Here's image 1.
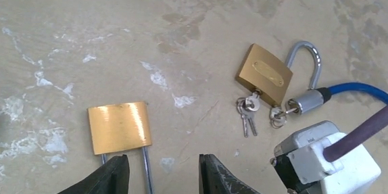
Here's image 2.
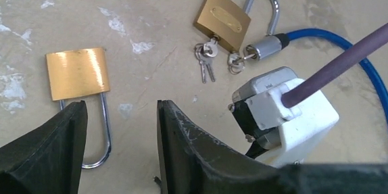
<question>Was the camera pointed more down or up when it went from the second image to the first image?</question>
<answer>up</answer>
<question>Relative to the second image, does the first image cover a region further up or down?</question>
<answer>up</answer>
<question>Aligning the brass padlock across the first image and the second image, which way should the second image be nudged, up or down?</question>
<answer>down</answer>
